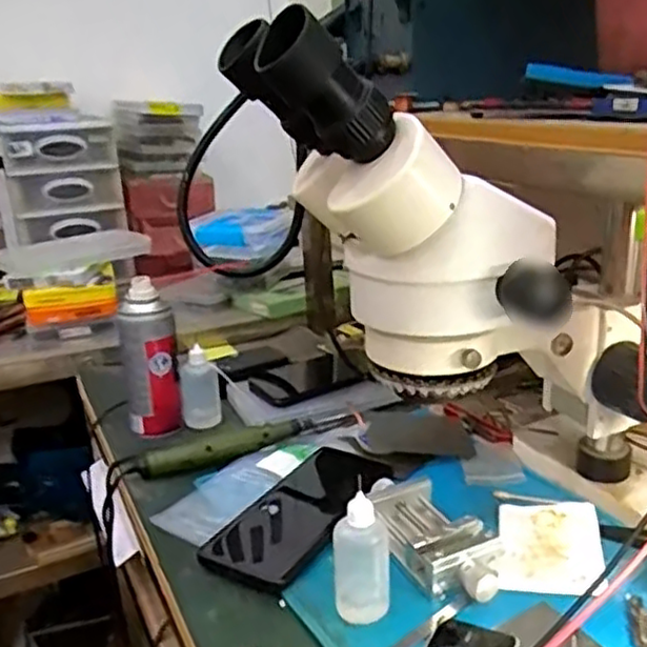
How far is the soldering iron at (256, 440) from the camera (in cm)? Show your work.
Opposite edges: (145, 478), (357, 413)
Actual size across the line of sight ≈ 20.8 cm
Size in the image = √((357 - 145)² + (478 - 413)²) = 222 px
Focal length ≈ 710 px
Depth = focal length × actual size / size in the image = 710 × 20.8 / 222 = 66.5 cm
